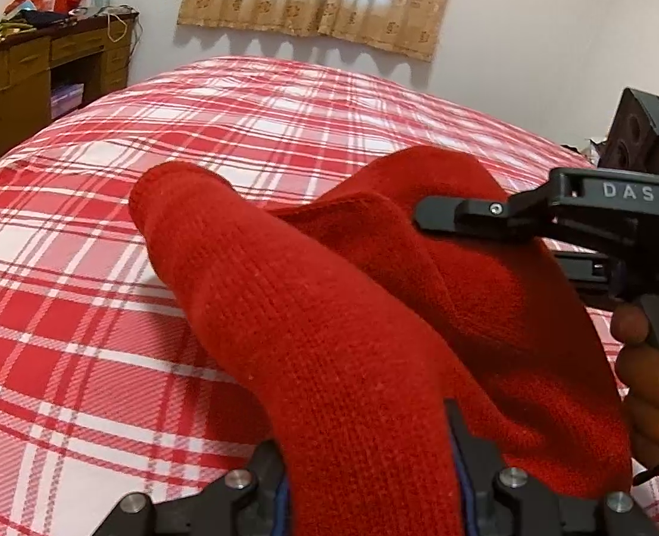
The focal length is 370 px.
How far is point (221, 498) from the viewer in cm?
6.7

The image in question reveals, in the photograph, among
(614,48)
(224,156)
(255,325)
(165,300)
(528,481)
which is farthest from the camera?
(614,48)

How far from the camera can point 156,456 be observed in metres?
0.141

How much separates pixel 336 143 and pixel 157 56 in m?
1.956

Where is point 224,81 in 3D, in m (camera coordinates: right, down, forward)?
(-0.264, -0.453, 0.771)

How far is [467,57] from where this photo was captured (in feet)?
5.657

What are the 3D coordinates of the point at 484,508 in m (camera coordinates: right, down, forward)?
(0.032, 0.051, 0.059)

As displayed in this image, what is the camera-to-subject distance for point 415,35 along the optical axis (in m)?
1.645

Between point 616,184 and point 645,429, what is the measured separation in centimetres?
12.0

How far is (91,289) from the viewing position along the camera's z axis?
0.218 metres

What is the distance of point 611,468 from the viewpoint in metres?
0.094

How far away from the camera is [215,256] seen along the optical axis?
0.118 meters

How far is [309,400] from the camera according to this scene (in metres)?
0.082

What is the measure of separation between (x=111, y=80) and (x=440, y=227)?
219.6 centimetres

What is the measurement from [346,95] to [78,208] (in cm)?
73.4

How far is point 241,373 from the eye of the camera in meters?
0.102

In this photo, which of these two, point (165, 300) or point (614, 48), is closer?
point (165, 300)

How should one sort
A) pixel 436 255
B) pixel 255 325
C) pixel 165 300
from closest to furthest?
pixel 255 325 → pixel 436 255 → pixel 165 300

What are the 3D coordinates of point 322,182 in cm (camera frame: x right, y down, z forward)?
(-0.9, -10.1, 41.9)

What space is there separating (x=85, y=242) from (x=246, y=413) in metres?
0.207

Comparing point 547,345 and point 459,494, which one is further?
point 547,345

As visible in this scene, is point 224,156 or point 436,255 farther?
point 224,156

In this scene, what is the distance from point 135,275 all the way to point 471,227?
0.714 feet
